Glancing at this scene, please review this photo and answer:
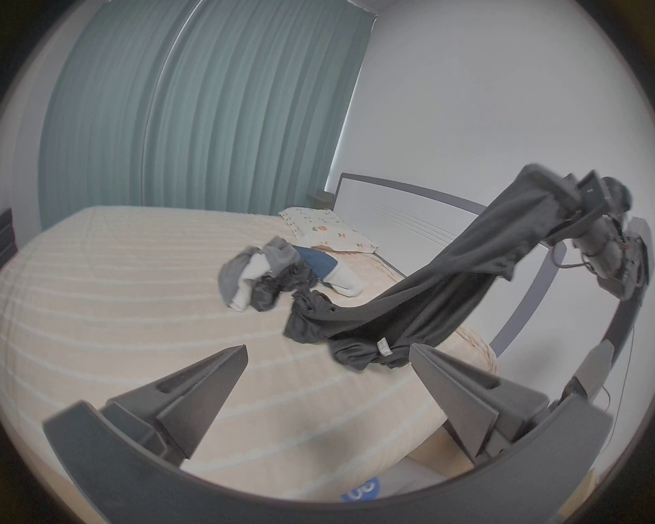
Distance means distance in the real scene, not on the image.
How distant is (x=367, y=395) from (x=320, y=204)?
1531 millimetres

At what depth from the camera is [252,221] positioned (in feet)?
3.569

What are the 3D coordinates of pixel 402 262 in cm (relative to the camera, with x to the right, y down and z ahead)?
(38.3, 0.5, 85.4)

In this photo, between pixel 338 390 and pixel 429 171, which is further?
pixel 429 171

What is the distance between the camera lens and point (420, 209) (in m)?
0.764

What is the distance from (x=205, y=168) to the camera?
47.30 inches

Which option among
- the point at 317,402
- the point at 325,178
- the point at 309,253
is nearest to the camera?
the point at 317,402

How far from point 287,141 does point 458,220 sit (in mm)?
1486

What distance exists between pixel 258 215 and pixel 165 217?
630mm

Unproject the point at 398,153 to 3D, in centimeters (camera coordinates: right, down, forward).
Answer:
(42.2, -63.3, 88.9)

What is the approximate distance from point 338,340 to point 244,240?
25.85 inches

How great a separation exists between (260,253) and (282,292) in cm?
14.1

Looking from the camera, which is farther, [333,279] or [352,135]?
[352,135]

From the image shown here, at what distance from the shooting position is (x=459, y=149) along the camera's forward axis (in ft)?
1.888

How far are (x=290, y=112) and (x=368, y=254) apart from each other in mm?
1396

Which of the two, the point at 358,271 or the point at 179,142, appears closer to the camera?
the point at 358,271

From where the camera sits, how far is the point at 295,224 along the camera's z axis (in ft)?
3.637

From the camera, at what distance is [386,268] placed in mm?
896

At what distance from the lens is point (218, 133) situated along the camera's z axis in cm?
110.5

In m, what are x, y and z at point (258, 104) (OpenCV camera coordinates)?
(-0.565, -1.301, 1.106)

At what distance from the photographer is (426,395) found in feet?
1.012

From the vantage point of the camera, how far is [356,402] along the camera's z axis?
0.282m

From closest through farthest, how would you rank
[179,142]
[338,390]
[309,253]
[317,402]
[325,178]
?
[317,402] < [338,390] < [309,253] < [179,142] < [325,178]
